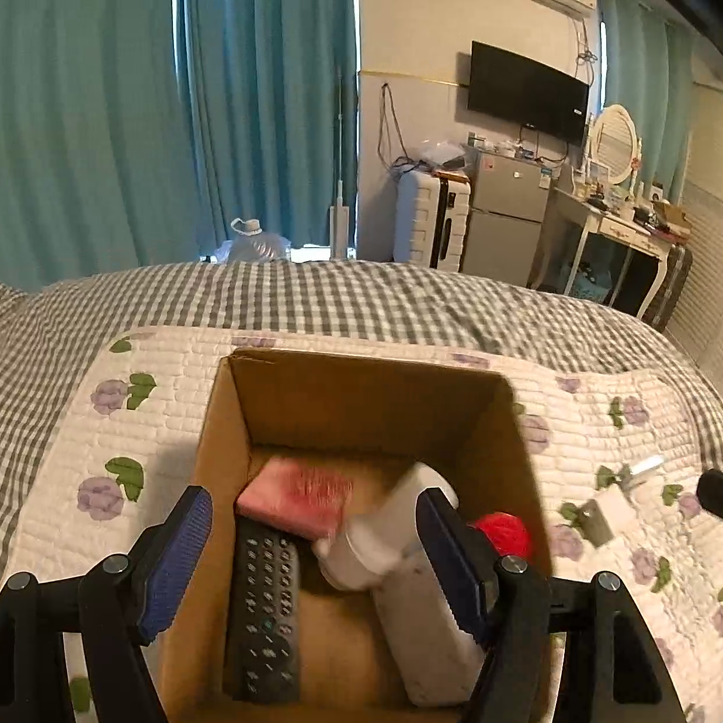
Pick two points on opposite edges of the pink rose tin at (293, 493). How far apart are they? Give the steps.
True span ≈ 7.3 cm
Endpoints: (252, 479), (344, 512)
Span in pixels = √((344 - 252)² + (512 - 479)²) = 98 px
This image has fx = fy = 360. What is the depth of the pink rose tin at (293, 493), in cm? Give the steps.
Distance = focal length × true span / span in pixels = 360 × 7.3 / 98 = 26.8 cm
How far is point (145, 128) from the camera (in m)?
1.120
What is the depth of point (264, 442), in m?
0.302
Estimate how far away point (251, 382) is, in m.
0.244
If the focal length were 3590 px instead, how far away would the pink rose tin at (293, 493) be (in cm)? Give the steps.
Distance = focal length × true span / span in pixels = 3590 × 7.3 / 98 = 267.4 cm
